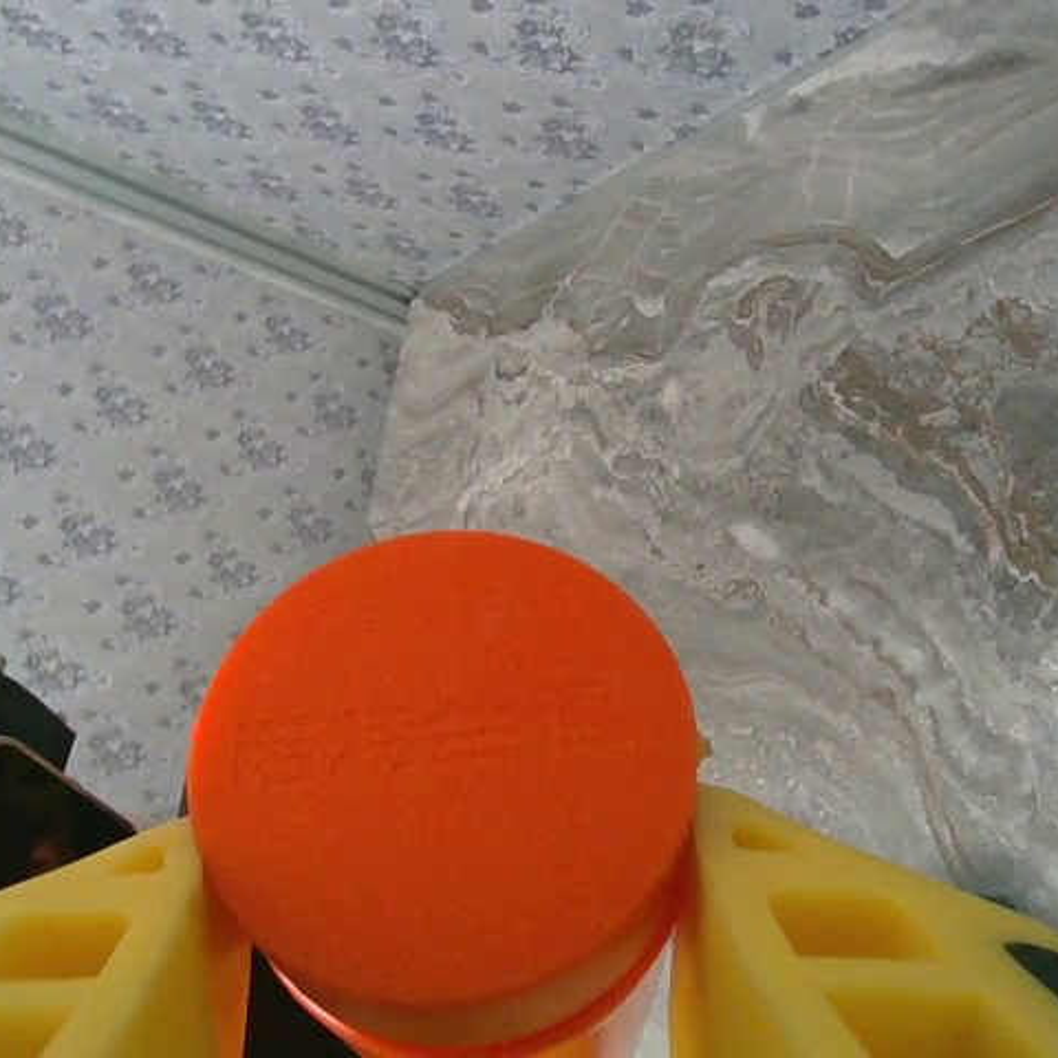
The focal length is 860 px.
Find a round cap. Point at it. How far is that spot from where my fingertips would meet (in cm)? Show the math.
Where the fingertips would meet: at (444, 855), depth ≈ 9.3 cm
Round cap: at (444, 761), depth ≈ 8.0 cm
Forward = object depth - fingertip depth = 8.0 - 9.3 = -1.3 cm
Right of the fingertips ≈ 0.0 cm
Down from the fingertips ≈ -1.4 cm
Distance = √(forward² + right² + down²) = √((-1.3)² + 0.0² + (-1.4)²) = 1.9 cm
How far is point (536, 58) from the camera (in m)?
0.516
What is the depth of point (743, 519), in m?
0.421
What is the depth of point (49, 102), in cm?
66.1
